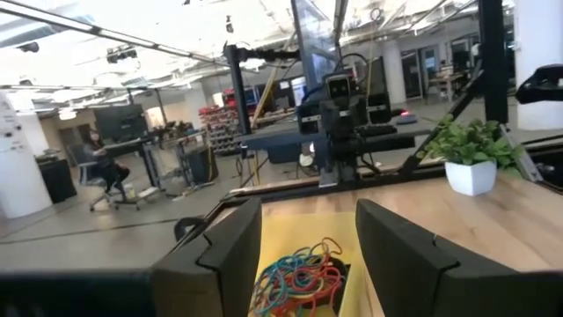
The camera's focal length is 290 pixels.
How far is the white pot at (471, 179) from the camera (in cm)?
56.1
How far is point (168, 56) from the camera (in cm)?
451.0
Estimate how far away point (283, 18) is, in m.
4.458
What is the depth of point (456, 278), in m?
0.054
